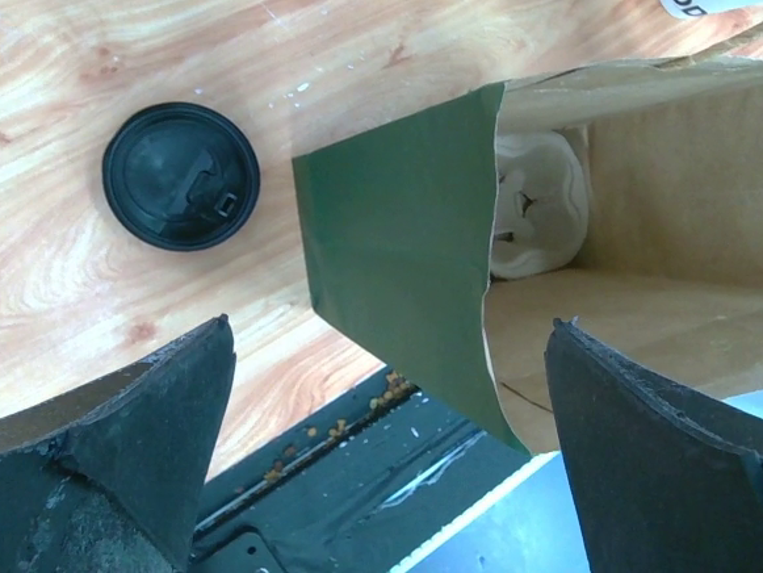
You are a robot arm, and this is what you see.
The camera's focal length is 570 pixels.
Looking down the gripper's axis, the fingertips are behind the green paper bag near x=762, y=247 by 117 millimeters.
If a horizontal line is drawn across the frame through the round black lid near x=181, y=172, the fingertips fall below it.
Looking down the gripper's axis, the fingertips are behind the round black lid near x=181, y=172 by 188 millimeters.
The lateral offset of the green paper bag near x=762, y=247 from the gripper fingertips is 198 millimeters to the right.
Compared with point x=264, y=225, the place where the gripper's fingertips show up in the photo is lower.
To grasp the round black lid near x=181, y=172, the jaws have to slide left.
